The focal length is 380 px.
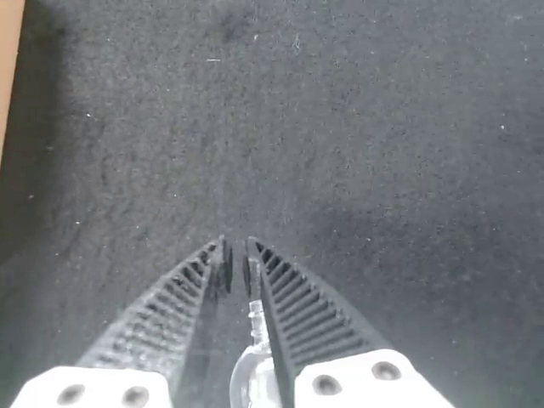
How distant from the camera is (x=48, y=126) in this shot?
0.648ft

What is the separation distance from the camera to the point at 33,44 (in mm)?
207

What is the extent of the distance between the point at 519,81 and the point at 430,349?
131mm

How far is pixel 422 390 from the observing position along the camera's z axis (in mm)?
73

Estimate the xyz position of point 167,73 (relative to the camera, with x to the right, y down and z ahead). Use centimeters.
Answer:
(-5.1, -6.5, 19.7)

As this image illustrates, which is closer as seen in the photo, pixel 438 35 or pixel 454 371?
pixel 454 371

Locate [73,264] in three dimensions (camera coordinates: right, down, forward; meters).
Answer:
(-0.091, 0.031, 0.183)

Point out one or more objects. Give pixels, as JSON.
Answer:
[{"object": "cardboard box", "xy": [8, 51]}, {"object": "thin clear strand", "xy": [252, 318]}]

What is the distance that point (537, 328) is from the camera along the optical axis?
161 millimetres

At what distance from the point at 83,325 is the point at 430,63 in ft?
0.672

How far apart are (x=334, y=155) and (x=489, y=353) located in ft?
0.349

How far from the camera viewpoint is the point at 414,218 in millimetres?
173

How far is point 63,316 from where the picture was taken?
179mm

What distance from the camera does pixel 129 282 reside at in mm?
179

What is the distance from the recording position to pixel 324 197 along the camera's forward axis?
0.179 metres

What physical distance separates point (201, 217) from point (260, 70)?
0.258 ft

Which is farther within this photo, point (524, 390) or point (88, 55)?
point (88, 55)
